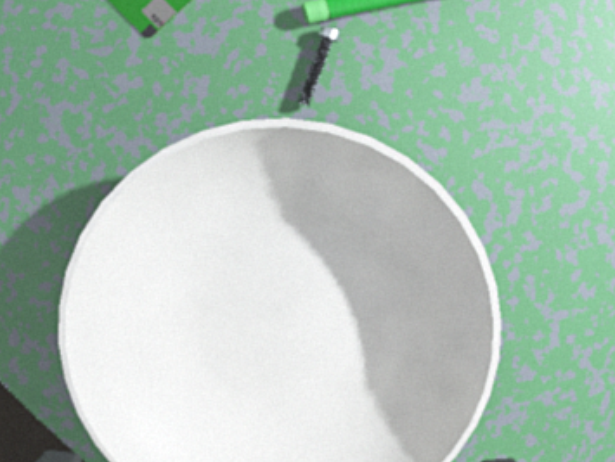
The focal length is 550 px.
The surface at (482, 2) appears at a camera distance of 245 millimeters.
The distance from the camera to the bowl @ (279, 324) comes out to 257 millimeters.
From where the picture was taken, the surface at (269, 402) is about 262 millimeters away.
In this image, the depth of the surface at (108, 173) is roughly 249 millimeters.
The range from the camera to the bolt @ (319, 63) is 240 millimeters.
The scene depth at the surface at (208, 54) is 244 millimeters.
In this image, the depth of the surface at (265, 172) is roughly 234 millimeters.
As far as I can tell, the surface at (397, 142) is 253 millimeters from the camera.
